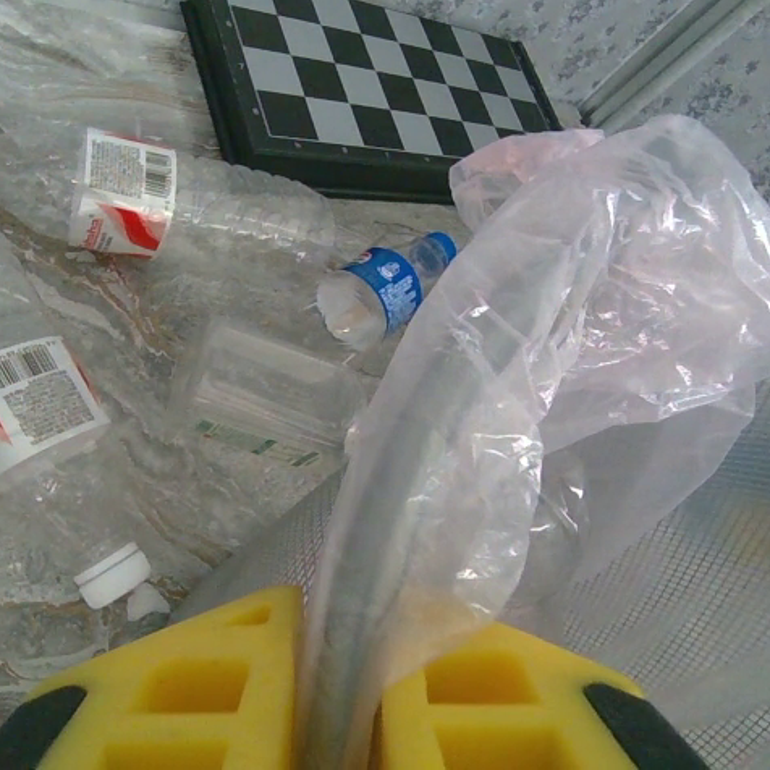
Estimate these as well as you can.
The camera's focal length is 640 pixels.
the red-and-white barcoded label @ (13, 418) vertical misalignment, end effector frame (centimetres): down 6
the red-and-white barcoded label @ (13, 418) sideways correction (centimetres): left 13
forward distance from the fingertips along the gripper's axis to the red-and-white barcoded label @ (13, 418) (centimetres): 17
